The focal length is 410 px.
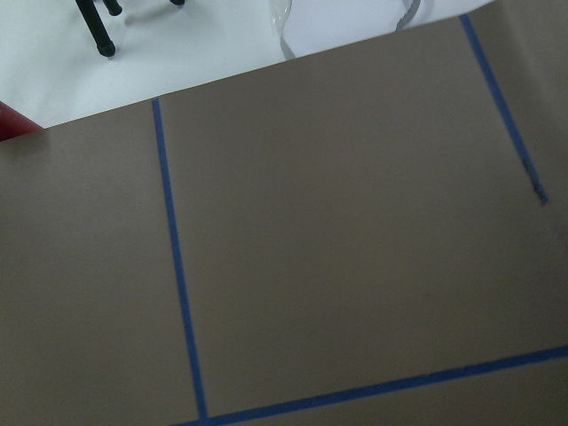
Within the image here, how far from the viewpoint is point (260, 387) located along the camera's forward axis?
0.43m

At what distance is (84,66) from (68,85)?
4.4 centimetres

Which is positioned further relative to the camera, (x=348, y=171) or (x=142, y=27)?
(x=142, y=27)

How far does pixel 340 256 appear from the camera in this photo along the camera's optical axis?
450 millimetres

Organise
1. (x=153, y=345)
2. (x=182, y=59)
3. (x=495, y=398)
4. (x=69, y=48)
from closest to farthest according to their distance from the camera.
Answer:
1. (x=495, y=398)
2. (x=153, y=345)
3. (x=182, y=59)
4. (x=69, y=48)

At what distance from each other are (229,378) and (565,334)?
33.7cm

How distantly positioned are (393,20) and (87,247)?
53.9 cm

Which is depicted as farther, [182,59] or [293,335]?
[182,59]

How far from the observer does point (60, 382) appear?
466 millimetres

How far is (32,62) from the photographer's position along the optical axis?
2.430ft

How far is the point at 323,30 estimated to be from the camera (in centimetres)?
63.9

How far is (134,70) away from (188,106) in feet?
0.78

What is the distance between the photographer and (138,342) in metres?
0.46

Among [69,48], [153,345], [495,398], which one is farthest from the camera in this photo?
[69,48]

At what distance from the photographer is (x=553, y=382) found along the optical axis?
0.39 m

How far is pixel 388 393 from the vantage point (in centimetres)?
40.8

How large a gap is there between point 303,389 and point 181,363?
135mm

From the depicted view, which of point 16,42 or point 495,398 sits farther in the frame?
point 16,42

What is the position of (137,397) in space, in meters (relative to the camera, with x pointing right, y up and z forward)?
(-0.160, -0.197, 0.448)

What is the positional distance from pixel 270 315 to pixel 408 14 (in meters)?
0.49

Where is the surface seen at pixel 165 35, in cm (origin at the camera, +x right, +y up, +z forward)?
(-20.2, 30.6, 70.2)

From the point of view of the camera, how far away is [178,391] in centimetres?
44.2

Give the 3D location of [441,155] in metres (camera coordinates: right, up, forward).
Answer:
(0.175, 0.066, 0.460)
